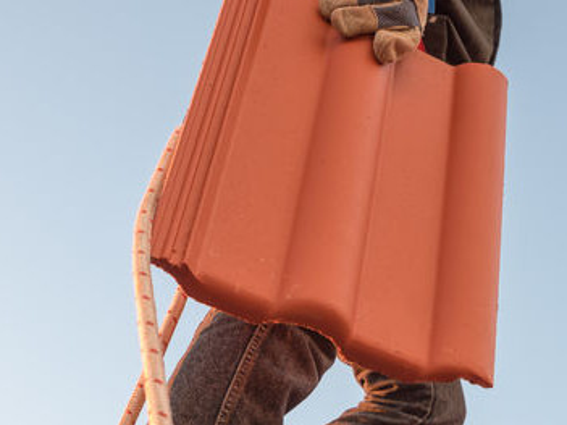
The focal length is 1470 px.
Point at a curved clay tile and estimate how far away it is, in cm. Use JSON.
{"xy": [340, 188], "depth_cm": 136.0}
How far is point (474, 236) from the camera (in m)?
1.422
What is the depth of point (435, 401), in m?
1.630
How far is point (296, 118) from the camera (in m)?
1.382
